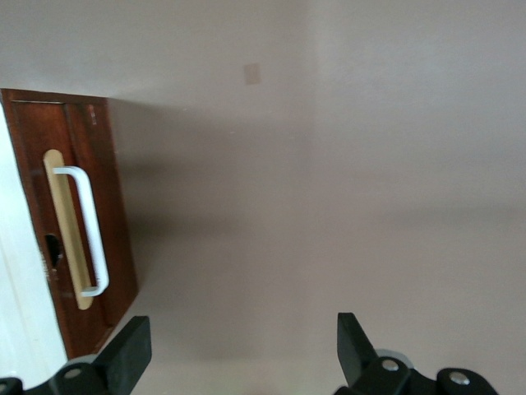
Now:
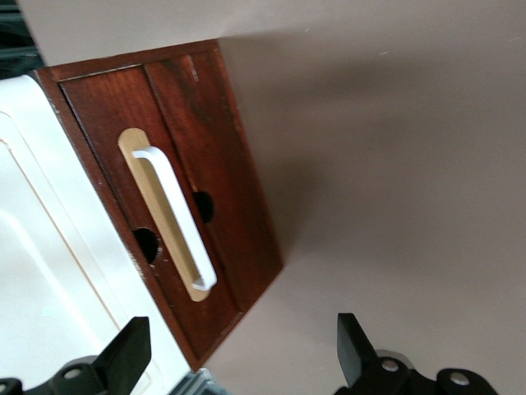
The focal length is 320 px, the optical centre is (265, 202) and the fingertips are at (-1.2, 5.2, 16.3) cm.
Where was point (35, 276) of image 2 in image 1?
out of view
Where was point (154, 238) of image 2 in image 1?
[57, 245]
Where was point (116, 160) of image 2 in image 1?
[40, 173]
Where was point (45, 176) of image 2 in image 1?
out of view
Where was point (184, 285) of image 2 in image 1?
[74, 292]
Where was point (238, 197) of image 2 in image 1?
[114, 223]
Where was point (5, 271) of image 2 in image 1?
out of view
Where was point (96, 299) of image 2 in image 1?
[12, 296]
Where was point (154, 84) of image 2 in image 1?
[70, 120]
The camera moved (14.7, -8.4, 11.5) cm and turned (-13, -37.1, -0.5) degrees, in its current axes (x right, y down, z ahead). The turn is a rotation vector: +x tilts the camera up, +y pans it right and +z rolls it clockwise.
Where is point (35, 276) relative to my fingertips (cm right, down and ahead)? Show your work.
Match in image 1: out of view, so can't triangulate
Depth by eye ≈ 25.0 cm
Right of the camera = (x - centre x) · depth / focal length = (35 - 265) · 25.0 / 320 = -18.0 cm
Down from the camera = (y - centre y) · depth / focal length = (276 - 202) · 25.0 / 320 = 5.8 cm
From the fingertips = (right, down, depth) - fingertips = (-18.0, 5.8, 25.0) - (-1.2, 5.2, 16.3) = (-16.8, 0.6, 8.7) cm
Between the fingers? no
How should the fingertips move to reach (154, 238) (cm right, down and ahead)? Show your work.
Match in image 1: (57, 245)
Lens distortion: small
Corrected for the turn = (57, 245) rotated by (13, 37.1, 0.5) degrees = (289, 168)
Disparity in x = 289 - 154 = 135 px
Pixels from centre = 289 - 265 = 24 px
Depth = (focal length · move right - pixels from centre · move ahead) / disparity = (320 · 14.7 - 24 · 11.5) / 135 = (4704 - 276) / 135 = 4428 / 135 = 32.8 cm
Right of the camera ≈ -11.5 cm
Down from the camera ≈ 3.7 cm
From the fingertips = (right, down, depth) - fingertips = (-11.5, 3.7, 32.8) - (-1.2, 5.2, 16.3) = (-10.3, -1.5, 16.5) cm
Between the fingers? no
